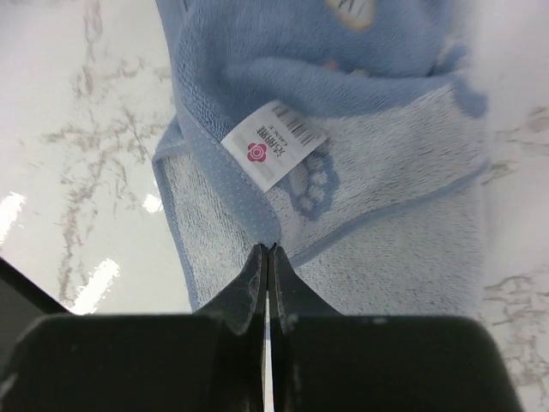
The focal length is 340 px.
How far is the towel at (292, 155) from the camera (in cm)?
17.9
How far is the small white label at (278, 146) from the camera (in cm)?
15.7
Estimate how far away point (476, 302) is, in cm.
17.0
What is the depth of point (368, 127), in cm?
15.2
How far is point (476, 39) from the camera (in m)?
0.169
